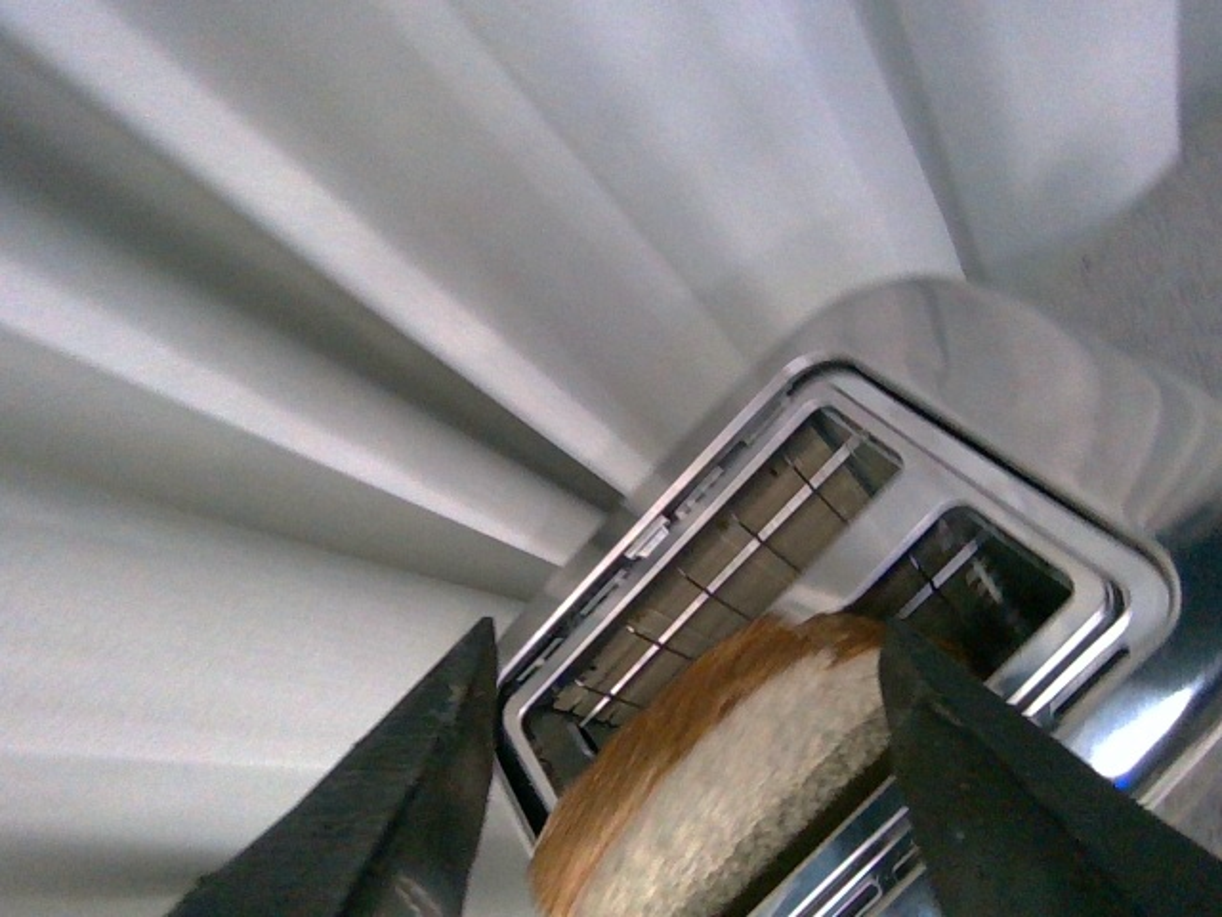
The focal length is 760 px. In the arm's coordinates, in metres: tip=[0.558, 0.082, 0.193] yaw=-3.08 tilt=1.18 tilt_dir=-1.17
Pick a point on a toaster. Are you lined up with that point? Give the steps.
Toaster: at (948, 463)
Where the gripper would land, going straight down: (865, 725)
Gap right in the image: about 0.018 m
Gap up in the image: about 0.073 m
Image right, in the arm's axes = (cos(yaw), sin(yaw)) = (cos(-3.08), sin(-3.08)) = (-0.998, -0.062)
Image up, in the arm's axes = (-sin(yaw), cos(yaw)) = (0.062, -0.998)
Move = gap right * image right + gap up * image up = 0.018 * (-0.998, -0.062) + 0.073 * (0.062, -0.998) = (-0.013, -0.074) m
New position = tip + move = (0.558, 0.082) + (-0.013, -0.074) = (0.545, 0.008) m
Length of the move = sqrt((-0.013)^2 + (-0.074)^2) = 0.075 m
Lined up (within 0.02 m)? 0.075 >= 0.02, so no
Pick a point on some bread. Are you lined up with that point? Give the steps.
Bread: at (757, 736)
Where the gripper would land, going straight down: (865, 725)
Gap right in the image: about -0.021 m
Gap up in the image: about -0.001 m
Image right, in the arm's axes = (cos(yaw), sin(yaw)) = (cos(-3.08), sin(-3.08)) = (-0.998, -0.062)
Image up, in the arm's axes = (-sin(yaw), cos(yaw)) = (0.062, -0.998)
Move = gap right * image right + gap up * image up = -0.021 * (-0.998, -0.062) + (-0.001) * (0.062, -0.998) = (0.021, 0.002) m
New position = tip + move = (0.558, 0.082) + (0.021, 0.002) = (0.579, 0.084) m
Length of the move = sqrt(0.021^2 + 0.002^2) = 0.021 m
Lined up (within 0.02 m)? 0.021 >= 0.02, so no
